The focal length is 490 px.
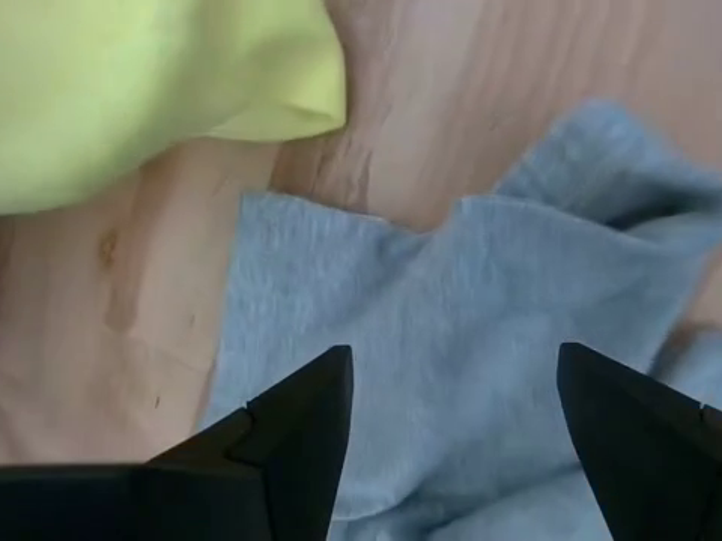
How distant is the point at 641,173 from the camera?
0.10 metres

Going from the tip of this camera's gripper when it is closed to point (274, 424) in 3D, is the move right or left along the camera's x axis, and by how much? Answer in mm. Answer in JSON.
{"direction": "left", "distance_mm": 33}

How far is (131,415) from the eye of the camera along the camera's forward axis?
21.5 cm

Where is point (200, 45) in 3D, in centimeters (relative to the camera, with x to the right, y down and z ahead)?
(-3.7, -5.2, 11.6)

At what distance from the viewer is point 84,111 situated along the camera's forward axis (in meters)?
0.11

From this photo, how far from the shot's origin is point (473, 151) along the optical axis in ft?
0.48

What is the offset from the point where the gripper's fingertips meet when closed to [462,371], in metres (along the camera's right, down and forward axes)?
(0.007, 0.007, 0.021)

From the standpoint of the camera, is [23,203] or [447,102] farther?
[447,102]

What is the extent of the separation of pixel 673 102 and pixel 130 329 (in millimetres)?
208

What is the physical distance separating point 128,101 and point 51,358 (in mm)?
158

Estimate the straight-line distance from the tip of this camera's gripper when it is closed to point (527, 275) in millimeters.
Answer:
27

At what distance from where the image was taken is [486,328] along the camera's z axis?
12.4 centimetres

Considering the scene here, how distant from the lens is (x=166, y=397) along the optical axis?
20.8 centimetres

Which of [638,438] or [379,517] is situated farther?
[379,517]

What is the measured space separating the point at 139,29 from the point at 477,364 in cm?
11.0

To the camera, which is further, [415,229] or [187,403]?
[187,403]

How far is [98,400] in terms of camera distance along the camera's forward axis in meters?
0.22

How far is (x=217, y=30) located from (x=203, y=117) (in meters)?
0.02

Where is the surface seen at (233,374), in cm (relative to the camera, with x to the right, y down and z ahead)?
(-4.6, 3.9, 18.4)

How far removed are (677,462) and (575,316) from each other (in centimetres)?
6.1

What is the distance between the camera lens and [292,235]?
158 millimetres

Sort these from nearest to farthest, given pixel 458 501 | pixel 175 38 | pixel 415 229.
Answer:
pixel 175 38, pixel 458 501, pixel 415 229

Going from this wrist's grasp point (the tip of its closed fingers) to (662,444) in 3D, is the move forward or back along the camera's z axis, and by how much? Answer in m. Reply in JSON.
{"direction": "back", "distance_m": 0.043}

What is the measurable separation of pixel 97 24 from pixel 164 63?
14 mm

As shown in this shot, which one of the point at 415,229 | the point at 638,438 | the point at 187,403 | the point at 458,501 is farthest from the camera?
the point at 187,403

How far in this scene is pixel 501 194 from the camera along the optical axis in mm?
130

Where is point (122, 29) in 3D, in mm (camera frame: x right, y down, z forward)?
(-49, -50, 106)
